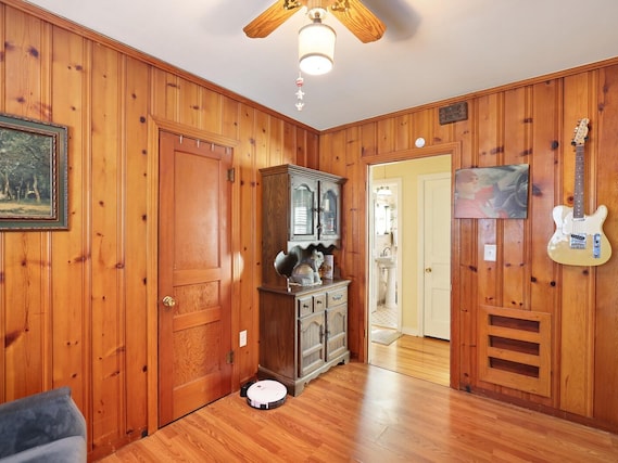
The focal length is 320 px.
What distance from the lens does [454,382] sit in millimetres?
2826

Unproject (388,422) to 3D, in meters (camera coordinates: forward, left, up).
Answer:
(2.33, -0.58, -1.40)

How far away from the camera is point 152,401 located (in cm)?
220

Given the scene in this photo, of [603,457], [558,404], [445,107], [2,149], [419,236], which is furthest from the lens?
[419,236]

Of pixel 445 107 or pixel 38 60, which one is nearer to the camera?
pixel 38 60

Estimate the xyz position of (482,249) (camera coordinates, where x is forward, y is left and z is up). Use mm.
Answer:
(2710, -1481, -158)

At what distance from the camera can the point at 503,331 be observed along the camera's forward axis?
2596mm

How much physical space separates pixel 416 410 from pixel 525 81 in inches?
107

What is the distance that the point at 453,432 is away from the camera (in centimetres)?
222

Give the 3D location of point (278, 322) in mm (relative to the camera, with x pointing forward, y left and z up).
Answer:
(2853, 273, -817)

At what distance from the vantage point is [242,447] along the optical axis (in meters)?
2.07

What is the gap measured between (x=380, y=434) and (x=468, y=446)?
56cm

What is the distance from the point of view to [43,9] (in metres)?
1.70

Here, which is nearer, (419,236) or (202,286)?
(202,286)

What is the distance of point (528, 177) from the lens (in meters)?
2.49

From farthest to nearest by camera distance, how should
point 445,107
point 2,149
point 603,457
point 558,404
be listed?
point 445,107 → point 558,404 → point 603,457 → point 2,149

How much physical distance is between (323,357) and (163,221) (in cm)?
189

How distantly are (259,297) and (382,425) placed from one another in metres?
1.46

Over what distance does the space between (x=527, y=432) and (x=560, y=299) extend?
0.98m

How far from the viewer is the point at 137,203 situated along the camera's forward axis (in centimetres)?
214

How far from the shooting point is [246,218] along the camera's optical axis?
9.52 feet

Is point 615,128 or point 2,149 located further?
point 615,128

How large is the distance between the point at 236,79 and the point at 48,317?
6.59 feet
